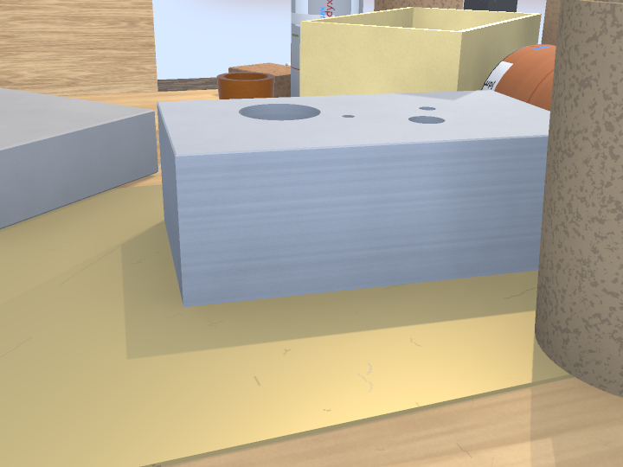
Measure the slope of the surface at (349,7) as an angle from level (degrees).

About 90 degrees.

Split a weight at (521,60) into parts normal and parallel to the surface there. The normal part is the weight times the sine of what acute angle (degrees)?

About 56 degrees.

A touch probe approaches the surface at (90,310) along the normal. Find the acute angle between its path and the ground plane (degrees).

About 90 degrees.

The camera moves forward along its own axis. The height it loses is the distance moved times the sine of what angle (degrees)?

About 21 degrees.

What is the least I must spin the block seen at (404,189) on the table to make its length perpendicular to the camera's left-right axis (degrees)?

About 75 degrees.

